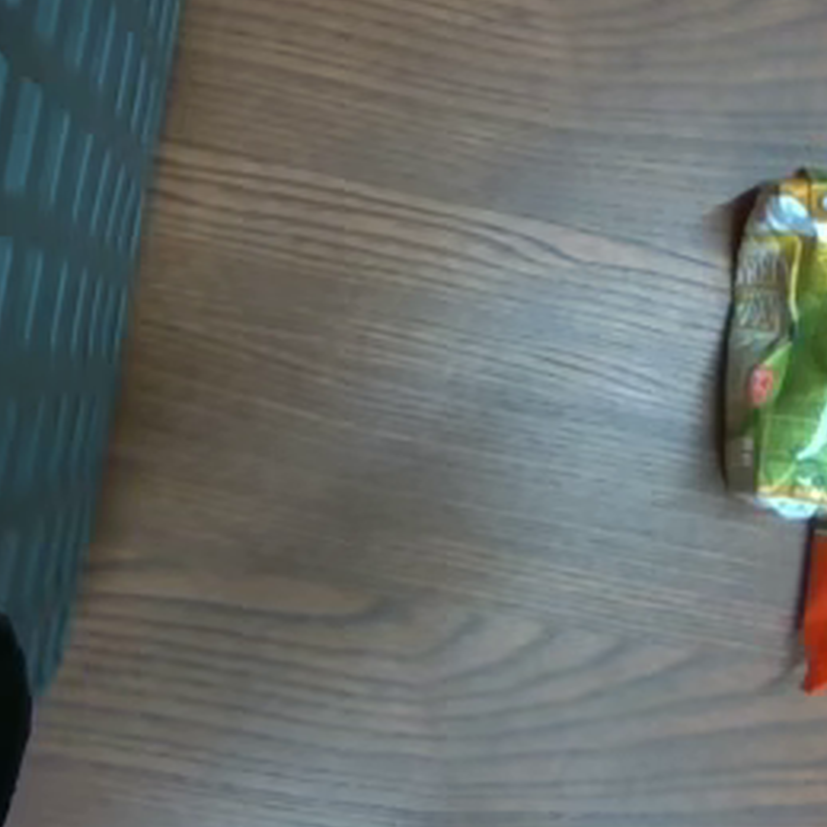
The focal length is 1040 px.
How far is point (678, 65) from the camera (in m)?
0.450
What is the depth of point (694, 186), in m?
0.446
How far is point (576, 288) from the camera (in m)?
0.437
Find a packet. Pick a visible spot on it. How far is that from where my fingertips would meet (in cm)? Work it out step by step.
Where the fingertips would meet: pixel (545, 670), depth ≈ 9.5 cm
Packet: pixel (799, 368), depth ≈ 38.9 cm
Forward = object depth − fingertip depth = 38.9 − 9.5 = 29.4 cm
Right of the fingertips ≈ 9.2 cm
Down from the fingertips ≈ -0.9 cm
Distance = √(forward² + right² + down²) = √(29.4² + 9.2² + (-0.9)²) = 30.8 cm
